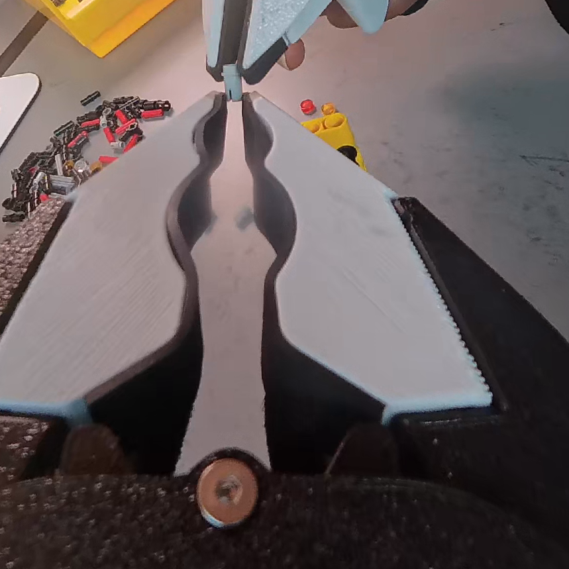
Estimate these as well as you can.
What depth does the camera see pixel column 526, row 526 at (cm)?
5.9 cm
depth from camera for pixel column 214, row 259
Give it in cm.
27.4 cm
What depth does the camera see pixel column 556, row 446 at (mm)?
69 mm
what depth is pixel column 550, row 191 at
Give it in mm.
232 mm
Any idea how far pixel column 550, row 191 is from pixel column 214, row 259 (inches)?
6.1 in
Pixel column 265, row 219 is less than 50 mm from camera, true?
no
